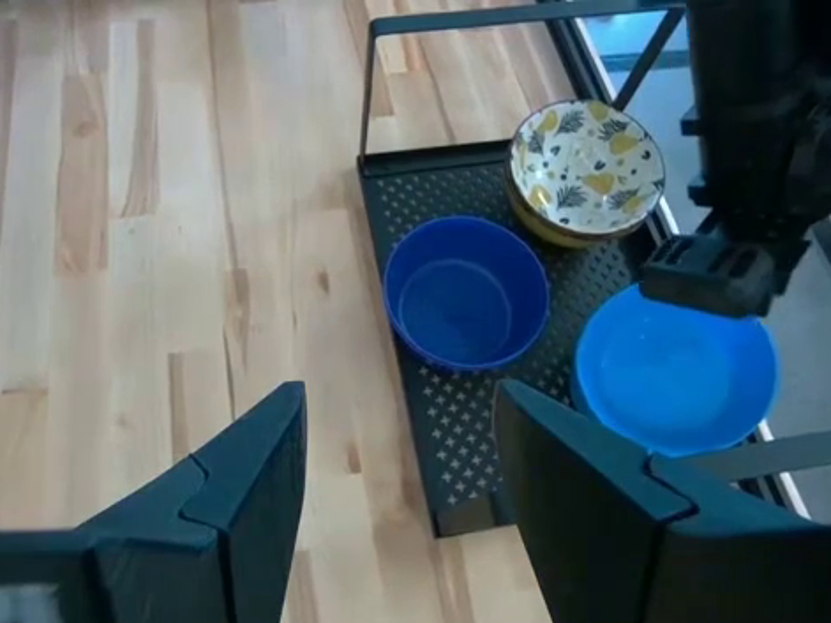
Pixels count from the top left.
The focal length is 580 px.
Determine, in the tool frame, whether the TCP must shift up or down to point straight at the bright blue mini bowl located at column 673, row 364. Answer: down
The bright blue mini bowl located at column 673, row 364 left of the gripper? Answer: no
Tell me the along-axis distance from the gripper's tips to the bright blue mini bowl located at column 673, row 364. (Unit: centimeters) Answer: 30.0 centimeters
